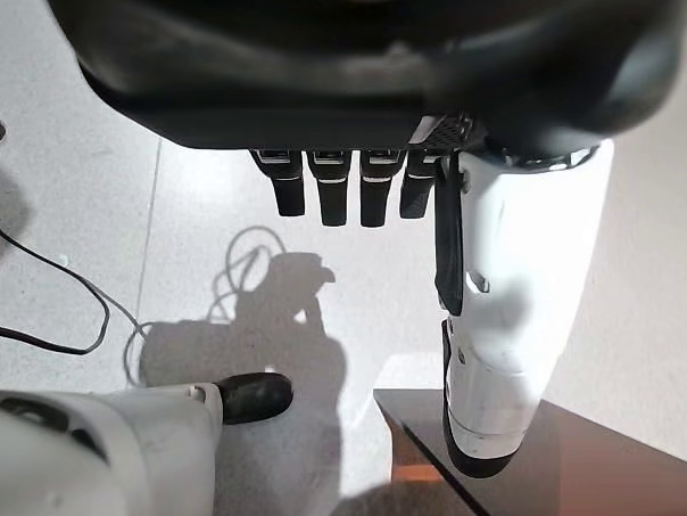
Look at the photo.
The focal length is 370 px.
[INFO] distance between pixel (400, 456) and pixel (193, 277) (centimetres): 43.7
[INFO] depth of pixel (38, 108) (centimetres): 63.7
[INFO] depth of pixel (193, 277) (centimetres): 61.1
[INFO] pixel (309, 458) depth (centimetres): 57.4
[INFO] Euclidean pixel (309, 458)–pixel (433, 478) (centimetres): 20.1
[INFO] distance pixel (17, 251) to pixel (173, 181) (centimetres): 24.6
